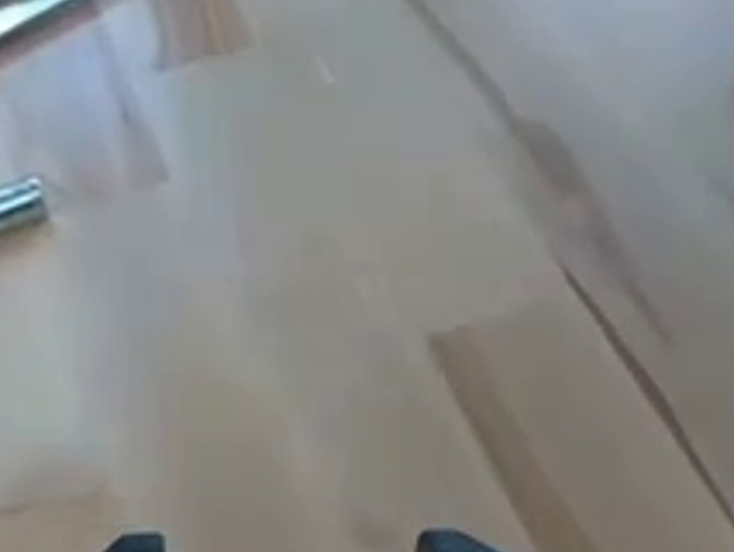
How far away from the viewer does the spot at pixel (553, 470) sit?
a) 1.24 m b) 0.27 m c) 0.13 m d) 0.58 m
b

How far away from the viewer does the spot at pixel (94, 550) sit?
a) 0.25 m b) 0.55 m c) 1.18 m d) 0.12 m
a

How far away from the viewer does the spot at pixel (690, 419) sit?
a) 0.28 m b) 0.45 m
a

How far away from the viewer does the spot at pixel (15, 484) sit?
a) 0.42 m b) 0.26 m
b

